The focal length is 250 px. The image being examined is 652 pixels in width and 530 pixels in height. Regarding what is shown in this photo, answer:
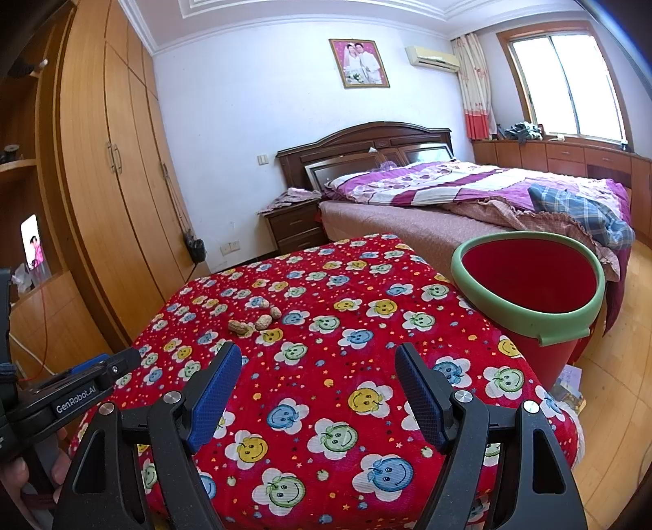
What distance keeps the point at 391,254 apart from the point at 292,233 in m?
1.578

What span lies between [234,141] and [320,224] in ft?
3.529

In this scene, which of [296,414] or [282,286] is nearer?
[296,414]

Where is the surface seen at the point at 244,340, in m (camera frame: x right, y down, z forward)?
(-0.104, 0.083, 0.325)

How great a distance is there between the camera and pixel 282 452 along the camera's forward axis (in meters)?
0.162

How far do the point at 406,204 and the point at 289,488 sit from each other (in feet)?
4.254

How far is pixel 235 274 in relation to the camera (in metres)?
0.590

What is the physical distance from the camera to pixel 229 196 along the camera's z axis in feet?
6.616

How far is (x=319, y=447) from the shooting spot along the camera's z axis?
0.526 ft

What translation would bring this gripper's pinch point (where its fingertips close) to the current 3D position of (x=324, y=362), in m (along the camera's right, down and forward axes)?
(0.003, 0.049, 0.120)

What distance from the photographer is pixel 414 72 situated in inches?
81.89

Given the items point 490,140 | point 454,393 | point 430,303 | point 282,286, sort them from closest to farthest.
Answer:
point 454,393 → point 430,303 → point 282,286 → point 490,140

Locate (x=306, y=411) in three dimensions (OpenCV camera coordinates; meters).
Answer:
(-0.012, 0.115, 0.197)

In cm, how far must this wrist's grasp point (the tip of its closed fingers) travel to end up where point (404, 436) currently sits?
9.9

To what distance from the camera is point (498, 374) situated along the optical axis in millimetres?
161

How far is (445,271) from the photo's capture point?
2.614 feet

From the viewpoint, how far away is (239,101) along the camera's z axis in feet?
5.732

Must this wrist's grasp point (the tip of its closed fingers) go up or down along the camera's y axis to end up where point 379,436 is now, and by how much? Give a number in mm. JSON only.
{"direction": "down", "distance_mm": 80}

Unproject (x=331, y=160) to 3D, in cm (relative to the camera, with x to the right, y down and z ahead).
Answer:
(9.5, -107.6, 210.8)

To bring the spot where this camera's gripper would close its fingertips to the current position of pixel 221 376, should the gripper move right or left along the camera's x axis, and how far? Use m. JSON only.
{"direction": "left", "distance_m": 0.040}

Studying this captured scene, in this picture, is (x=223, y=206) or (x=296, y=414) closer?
(x=296, y=414)

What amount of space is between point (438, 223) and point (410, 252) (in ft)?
1.843

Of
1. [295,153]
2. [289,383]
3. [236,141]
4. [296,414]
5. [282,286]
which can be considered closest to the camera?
[296,414]

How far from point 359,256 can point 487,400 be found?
1.219 ft

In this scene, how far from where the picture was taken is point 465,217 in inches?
33.90

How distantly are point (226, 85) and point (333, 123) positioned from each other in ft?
3.573

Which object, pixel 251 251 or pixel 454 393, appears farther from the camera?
pixel 251 251
